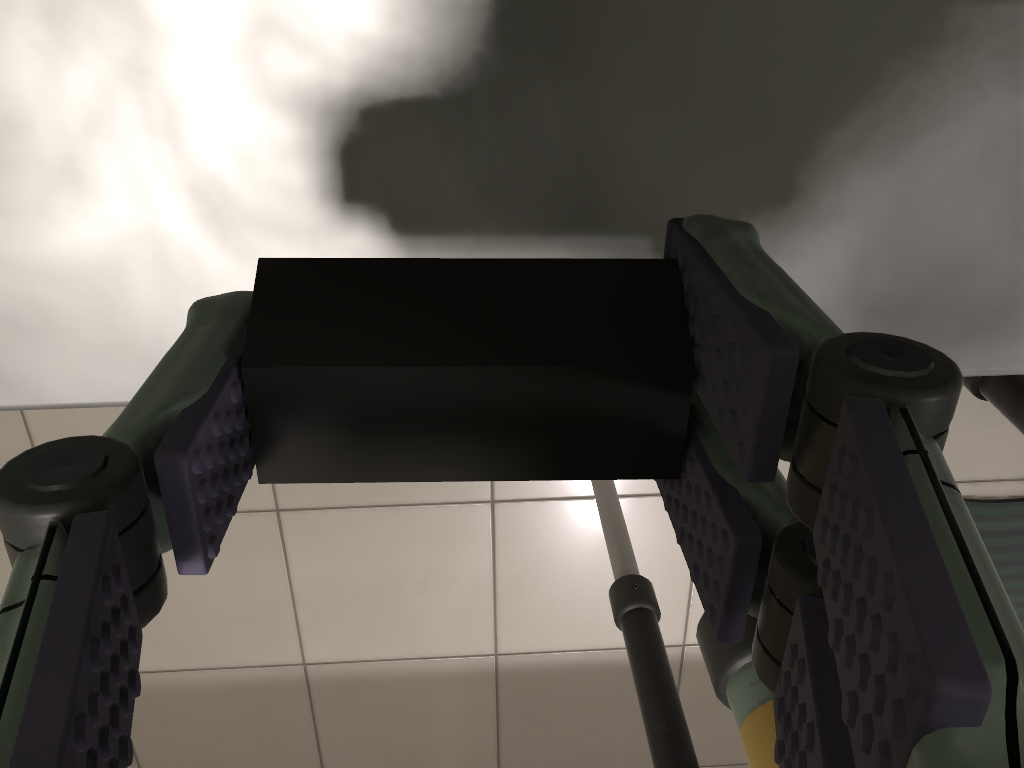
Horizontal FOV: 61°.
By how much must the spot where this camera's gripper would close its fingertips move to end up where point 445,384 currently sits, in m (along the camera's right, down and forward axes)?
(-0.003, -0.001, -0.011)

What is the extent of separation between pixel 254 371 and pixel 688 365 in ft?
0.195

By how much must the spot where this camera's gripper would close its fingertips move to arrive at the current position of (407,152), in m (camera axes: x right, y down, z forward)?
(-0.017, -0.051, 0.057)

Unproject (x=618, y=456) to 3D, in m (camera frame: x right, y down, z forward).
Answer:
(0.016, 0.011, 0.126)

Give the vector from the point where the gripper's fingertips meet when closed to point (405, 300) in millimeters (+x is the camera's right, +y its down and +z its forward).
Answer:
(-9, -13, -7)

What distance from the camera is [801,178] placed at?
0.195 metres

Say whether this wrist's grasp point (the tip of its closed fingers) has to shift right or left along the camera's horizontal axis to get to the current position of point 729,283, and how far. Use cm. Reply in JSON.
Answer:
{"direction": "right", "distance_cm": 3.4}

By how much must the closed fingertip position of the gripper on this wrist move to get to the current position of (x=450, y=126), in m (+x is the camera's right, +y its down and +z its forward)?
(-0.007, -0.056, 0.054)

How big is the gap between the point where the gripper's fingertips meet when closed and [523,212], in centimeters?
7.6

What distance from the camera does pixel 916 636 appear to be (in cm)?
5.7

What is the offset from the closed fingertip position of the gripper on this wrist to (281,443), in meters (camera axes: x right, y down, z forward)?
(-0.027, 0.008, -0.008)

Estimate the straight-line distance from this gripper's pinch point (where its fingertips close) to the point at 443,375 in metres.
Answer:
0.013

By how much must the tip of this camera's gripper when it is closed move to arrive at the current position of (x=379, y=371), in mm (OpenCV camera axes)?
(-12, -3, -13)

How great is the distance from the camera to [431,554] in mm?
1265

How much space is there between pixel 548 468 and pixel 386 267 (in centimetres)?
3.8

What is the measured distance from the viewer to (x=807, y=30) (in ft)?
0.589

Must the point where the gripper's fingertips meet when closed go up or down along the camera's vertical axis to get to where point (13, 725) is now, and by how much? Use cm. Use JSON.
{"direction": "down", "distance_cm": 2.5}

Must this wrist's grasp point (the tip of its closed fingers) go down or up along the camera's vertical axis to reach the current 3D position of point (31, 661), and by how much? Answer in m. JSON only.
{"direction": "down", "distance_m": 0.022}

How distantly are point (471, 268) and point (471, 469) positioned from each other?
0.097ft

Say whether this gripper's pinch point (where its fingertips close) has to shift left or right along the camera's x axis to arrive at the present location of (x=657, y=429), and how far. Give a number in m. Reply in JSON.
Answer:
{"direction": "right", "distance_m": 0.027}
